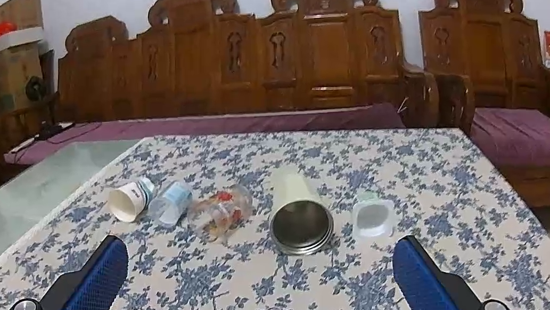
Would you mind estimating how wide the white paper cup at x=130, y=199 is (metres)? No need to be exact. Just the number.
0.07

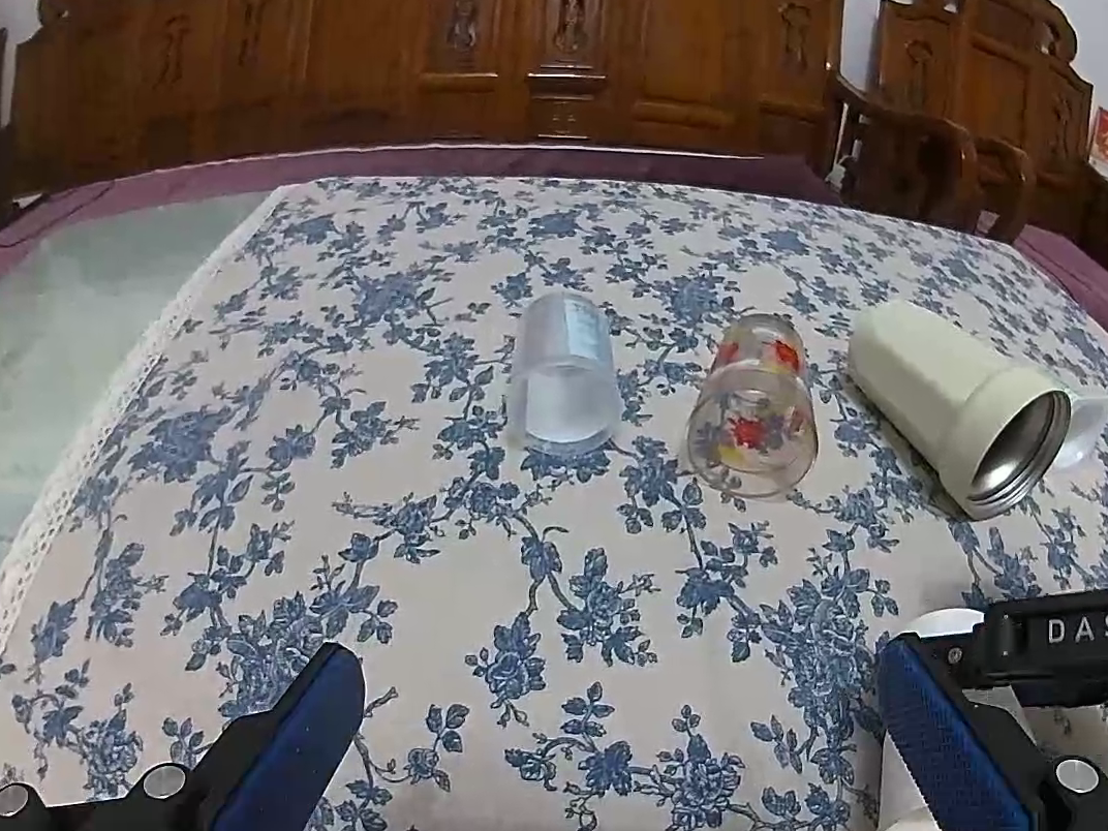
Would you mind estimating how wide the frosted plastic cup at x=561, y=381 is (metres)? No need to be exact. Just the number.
0.05

